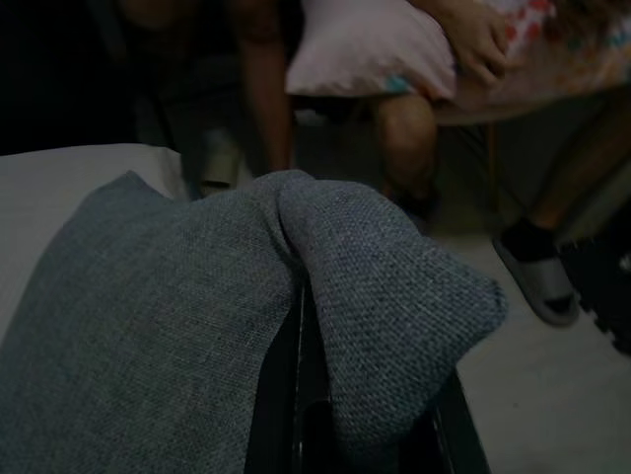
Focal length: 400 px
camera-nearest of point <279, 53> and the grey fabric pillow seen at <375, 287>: The grey fabric pillow seen at <375, 287>
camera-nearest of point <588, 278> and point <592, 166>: Point <592, 166>
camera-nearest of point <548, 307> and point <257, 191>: Point <257, 191>
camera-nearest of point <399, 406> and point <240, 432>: Point <399, 406>
